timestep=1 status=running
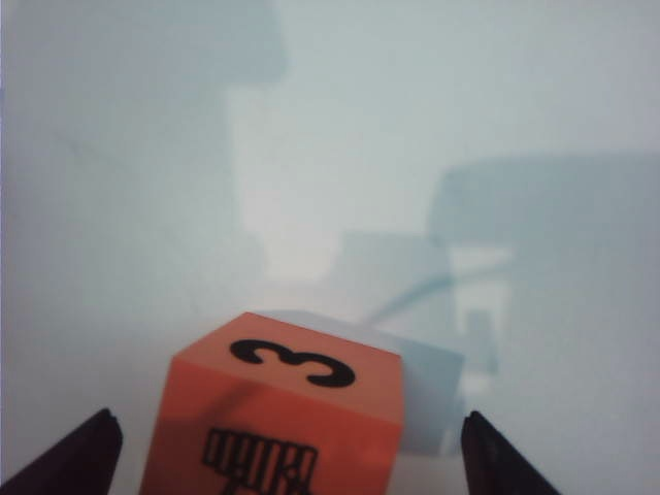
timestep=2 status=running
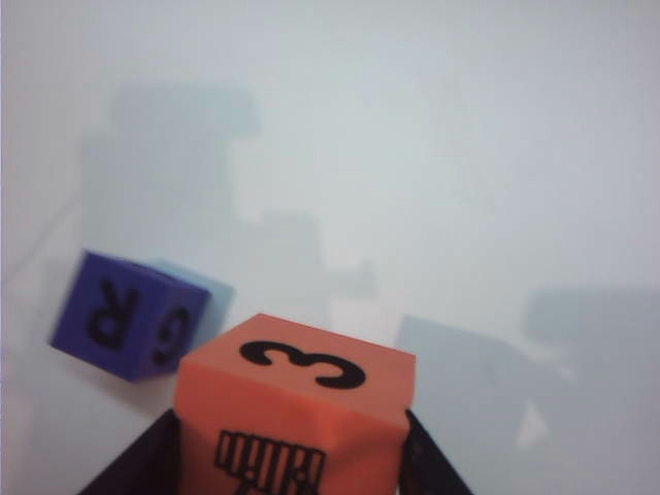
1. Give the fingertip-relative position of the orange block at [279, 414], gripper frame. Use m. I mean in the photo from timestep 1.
Left: 0.002 m, up: 0.003 m and forward: 0.001 m
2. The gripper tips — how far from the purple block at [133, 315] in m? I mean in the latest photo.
0.161 m
